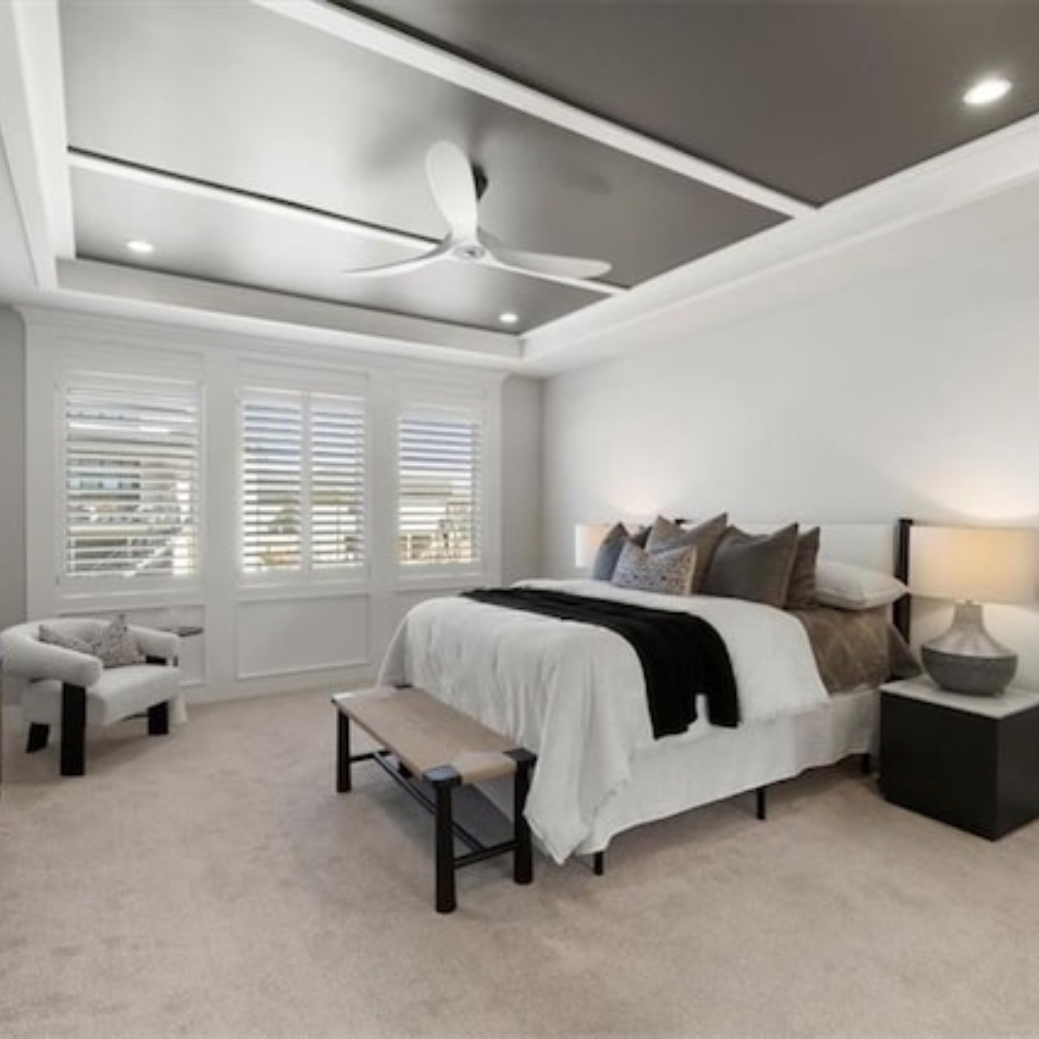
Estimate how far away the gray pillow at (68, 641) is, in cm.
387.7
